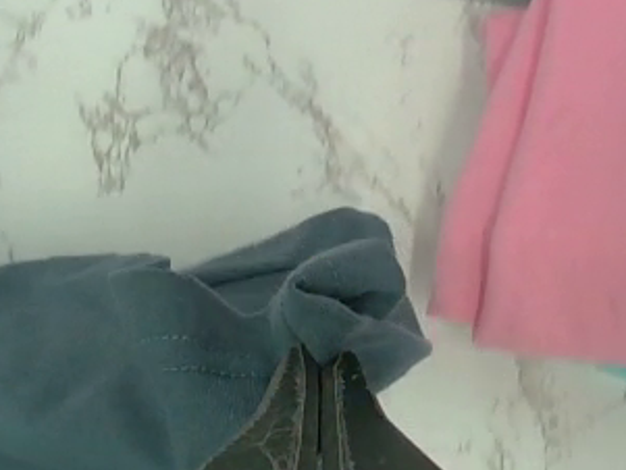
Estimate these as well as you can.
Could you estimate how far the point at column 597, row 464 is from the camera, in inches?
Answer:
About 14.1 in.
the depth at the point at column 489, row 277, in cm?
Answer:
About 32.0 cm.
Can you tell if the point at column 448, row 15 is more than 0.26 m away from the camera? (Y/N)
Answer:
Y.
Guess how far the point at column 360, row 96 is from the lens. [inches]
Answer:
About 16.0 in.
